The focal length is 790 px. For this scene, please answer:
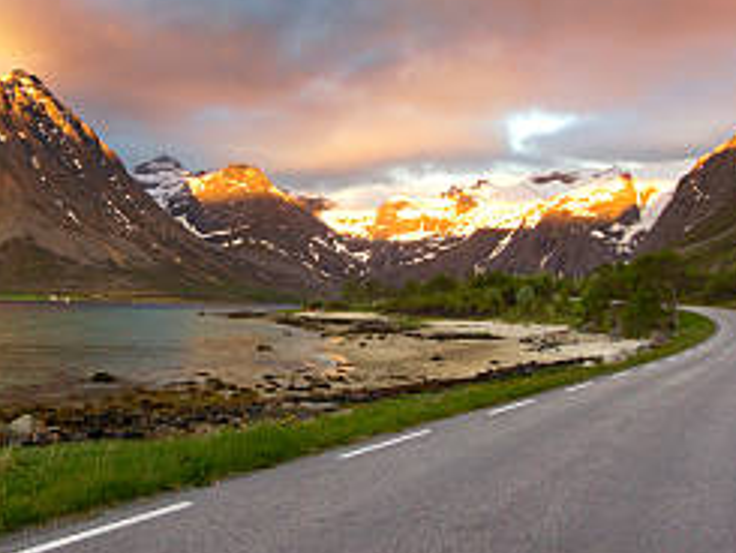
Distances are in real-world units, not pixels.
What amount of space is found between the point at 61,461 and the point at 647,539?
31.3ft

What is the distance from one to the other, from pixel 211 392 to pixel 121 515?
35.9m

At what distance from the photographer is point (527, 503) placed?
11.9 metres

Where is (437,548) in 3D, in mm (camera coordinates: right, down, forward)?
(604, 2905, 9309)

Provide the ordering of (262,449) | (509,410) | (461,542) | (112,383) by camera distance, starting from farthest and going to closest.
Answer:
(112,383) → (509,410) → (262,449) → (461,542)

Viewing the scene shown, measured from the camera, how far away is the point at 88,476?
39.8 ft

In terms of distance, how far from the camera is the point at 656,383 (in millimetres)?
31721

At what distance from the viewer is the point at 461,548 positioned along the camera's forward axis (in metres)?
9.39

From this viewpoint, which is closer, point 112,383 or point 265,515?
point 265,515

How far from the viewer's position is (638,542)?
10379 mm

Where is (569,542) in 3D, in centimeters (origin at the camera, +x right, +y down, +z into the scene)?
(211, 296, 1008)

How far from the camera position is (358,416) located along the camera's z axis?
19903 mm

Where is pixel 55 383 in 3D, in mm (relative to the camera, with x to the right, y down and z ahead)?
(-20274, 6966, 48797)

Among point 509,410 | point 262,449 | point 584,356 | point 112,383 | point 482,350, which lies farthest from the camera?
point 482,350

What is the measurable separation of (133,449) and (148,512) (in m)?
4.65

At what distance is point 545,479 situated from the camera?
13.6 m

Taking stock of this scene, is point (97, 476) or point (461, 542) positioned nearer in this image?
point (461, 542)

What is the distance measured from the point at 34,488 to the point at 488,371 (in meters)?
42.8

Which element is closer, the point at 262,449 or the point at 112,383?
the point at 262,449

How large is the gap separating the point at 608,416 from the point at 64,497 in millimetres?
14878

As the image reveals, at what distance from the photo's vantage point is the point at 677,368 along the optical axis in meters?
39.3

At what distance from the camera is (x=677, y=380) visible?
3302 cm

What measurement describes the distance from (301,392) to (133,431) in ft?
54.7
